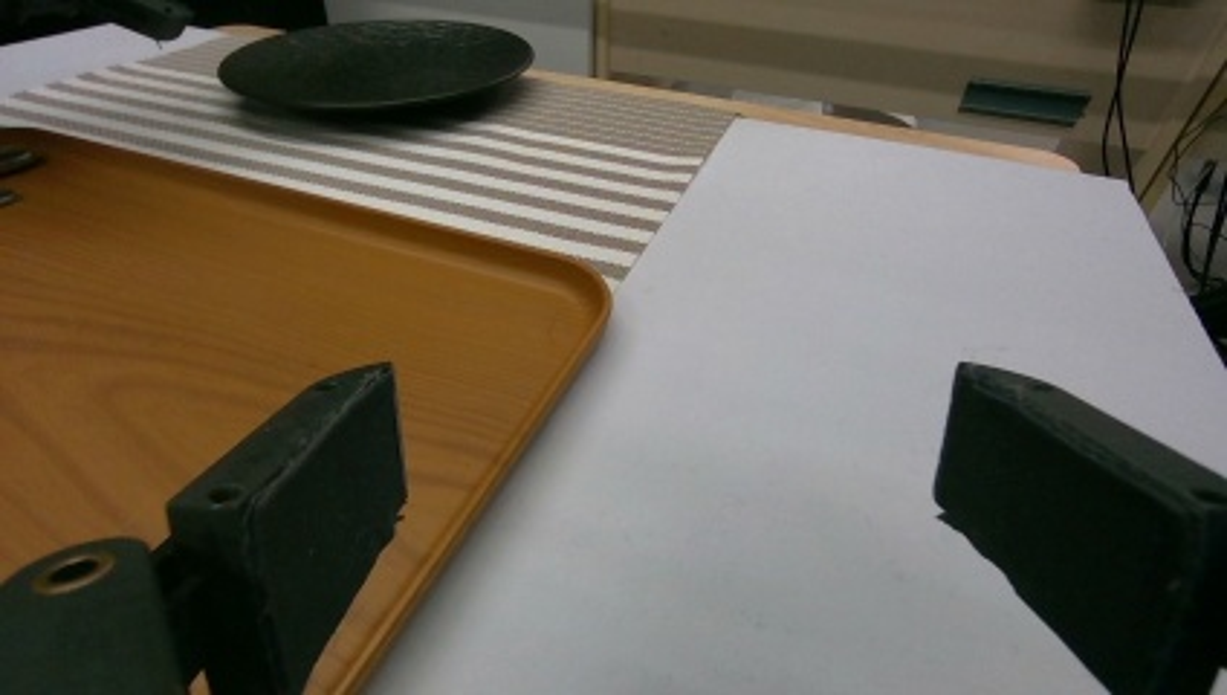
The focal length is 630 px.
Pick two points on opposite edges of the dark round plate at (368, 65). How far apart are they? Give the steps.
Physical size ≈ 20.4 cm
Edge pixels: (218, 74), (533, 56)
Apparent size = √((533 − 218)² + (74 − 56)²) = 316 px
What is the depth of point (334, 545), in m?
0.074
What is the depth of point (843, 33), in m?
1.283
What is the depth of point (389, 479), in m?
0.088
